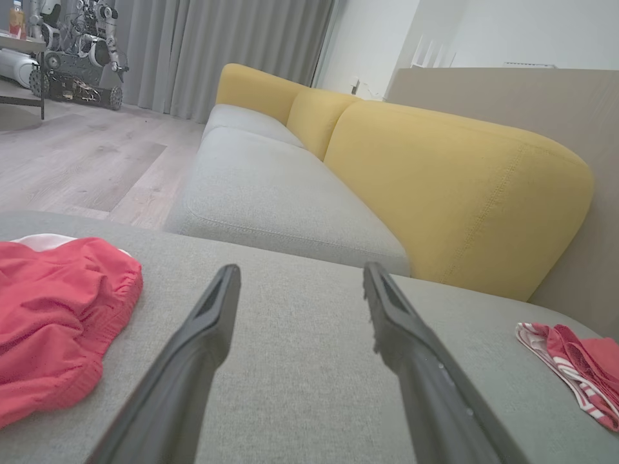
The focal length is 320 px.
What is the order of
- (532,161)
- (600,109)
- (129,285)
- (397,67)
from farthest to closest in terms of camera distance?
1. (397,67)
2. (600,109)
3. (532,161)
4. (129,285)

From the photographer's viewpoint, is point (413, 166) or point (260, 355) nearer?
point (260, 355)

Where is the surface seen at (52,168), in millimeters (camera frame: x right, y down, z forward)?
(-1129, -281, 1331)

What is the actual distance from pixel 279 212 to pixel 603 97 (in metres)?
0.848

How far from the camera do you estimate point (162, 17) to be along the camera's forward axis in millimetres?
3020

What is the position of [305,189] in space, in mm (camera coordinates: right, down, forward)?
(-12, -115, 860)

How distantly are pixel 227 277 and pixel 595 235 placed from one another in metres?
0.945

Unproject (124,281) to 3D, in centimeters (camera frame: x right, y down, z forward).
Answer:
(-16.3, 4.4, 26.9)

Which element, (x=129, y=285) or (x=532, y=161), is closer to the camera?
(x=129, y=285)

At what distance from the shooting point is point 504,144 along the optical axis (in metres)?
0.685

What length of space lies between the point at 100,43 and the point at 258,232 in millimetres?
3093

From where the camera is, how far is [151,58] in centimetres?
313.8

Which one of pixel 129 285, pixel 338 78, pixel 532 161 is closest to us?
pixel 129 285

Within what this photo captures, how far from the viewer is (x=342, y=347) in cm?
31.0

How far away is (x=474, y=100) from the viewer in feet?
3.964

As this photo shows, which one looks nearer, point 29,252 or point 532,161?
point 29,252

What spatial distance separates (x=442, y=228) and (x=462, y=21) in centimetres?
162.0

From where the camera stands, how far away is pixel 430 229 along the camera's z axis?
791 millimetres

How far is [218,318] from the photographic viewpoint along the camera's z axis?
0.078 m

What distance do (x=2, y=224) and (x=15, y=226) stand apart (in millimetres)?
14

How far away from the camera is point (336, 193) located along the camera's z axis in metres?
0.951

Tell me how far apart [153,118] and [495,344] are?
3.308 meters

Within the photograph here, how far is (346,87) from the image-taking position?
248.1cm
